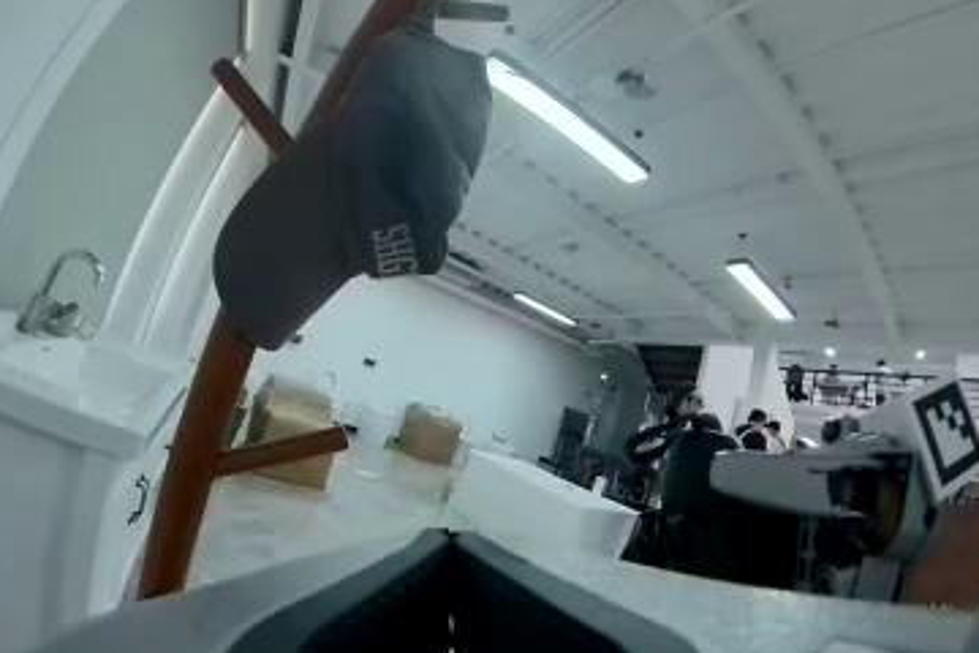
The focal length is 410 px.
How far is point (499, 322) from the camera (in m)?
5.138
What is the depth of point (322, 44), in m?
2.432
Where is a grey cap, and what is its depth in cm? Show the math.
Position in the image: (368, 191)
Edges: (298, 140), (442, 264)
Size in pixels = √((442 - 298)² + (264 - 140)²) = 190 px
True size ≈ 11.4 cm
Distance = focal length × true size / size in pixels = 410 × 11.4 / 190 = 24.6 cm
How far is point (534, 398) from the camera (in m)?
5.322
